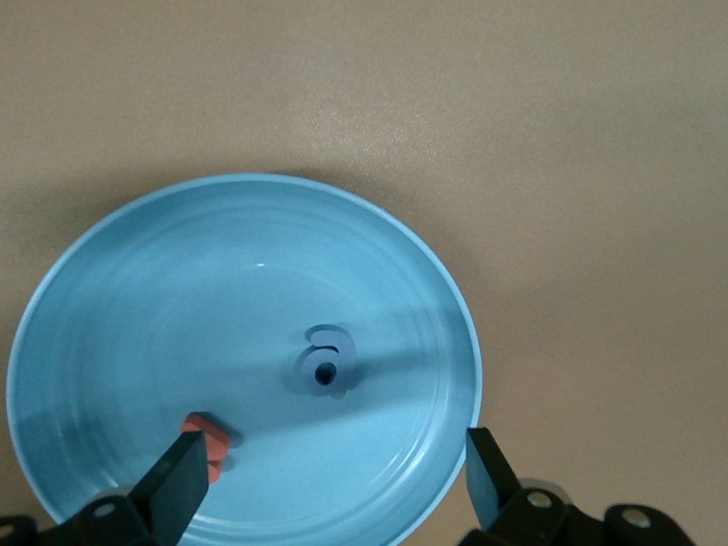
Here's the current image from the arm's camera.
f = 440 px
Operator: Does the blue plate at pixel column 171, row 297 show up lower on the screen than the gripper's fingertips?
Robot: no
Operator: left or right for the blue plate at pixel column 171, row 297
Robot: left
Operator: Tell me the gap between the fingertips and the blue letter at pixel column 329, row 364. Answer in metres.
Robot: about 0.047 m
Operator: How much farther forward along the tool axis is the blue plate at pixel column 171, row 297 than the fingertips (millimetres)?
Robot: about 36 mm
